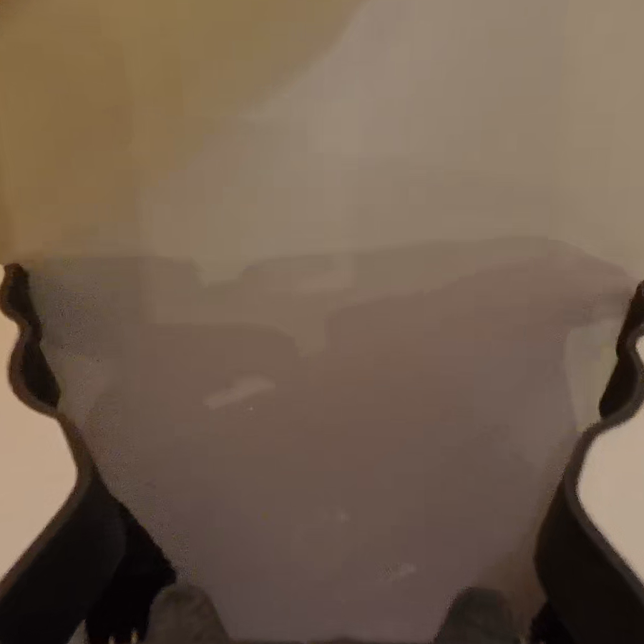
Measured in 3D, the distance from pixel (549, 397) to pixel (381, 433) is 3.9 centimetres.
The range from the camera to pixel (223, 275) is 13.4 centimetres.
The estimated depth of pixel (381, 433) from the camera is 13.1 centimetres.
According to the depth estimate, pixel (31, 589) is 6.3 centimetres from the camera.
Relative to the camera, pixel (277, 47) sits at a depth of 13.8 centimetres.
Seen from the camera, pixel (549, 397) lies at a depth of 13.2 centimetres.
